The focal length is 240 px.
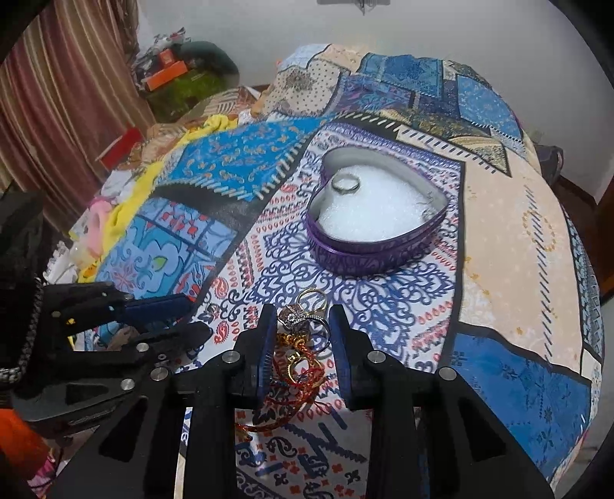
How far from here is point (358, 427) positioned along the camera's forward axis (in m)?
0.090

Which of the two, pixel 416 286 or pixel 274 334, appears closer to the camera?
pixel 274 334

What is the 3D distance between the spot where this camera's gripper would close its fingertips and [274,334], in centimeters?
2.9

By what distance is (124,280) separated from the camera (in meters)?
0.189

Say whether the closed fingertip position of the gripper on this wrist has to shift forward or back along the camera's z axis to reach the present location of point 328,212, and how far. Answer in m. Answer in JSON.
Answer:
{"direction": "forward", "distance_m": 0.024}

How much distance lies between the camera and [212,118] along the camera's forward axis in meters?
0.605

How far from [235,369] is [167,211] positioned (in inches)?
7.66

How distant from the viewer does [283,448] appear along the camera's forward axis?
8.7cm

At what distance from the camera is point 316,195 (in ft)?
0.483

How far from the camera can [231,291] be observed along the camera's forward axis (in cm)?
16.7

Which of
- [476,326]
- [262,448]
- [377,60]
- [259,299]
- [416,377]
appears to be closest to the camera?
[416,377]

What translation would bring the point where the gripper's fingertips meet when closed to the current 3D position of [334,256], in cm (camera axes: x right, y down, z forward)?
(2.0, -3.5, 1.3)

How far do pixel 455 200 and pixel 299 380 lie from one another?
0.650 ft

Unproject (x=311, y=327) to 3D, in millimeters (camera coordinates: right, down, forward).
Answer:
(7, 43, 135)

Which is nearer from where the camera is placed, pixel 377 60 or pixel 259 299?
pixel 259 299

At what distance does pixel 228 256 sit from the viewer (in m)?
0.185

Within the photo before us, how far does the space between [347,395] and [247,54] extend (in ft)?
6.159

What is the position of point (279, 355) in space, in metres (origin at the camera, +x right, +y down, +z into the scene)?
(-0.011, 0.058, 0.126)

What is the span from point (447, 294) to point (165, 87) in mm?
1773

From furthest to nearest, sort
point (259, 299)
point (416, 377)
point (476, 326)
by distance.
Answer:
point (259, 299) → point (476, 326) → point (416, 377)

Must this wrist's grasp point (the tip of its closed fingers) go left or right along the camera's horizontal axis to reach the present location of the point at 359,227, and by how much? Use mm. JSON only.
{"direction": "right", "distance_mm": 37}

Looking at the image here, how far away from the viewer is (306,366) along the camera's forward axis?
0.120m

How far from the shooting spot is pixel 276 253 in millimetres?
175

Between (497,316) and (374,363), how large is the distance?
11.1 centimetres

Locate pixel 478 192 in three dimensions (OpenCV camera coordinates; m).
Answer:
(0.182, -0.062, 0.184)

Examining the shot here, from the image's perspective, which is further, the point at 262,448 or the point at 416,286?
the point at 416,286

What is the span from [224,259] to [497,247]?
0.759 feet
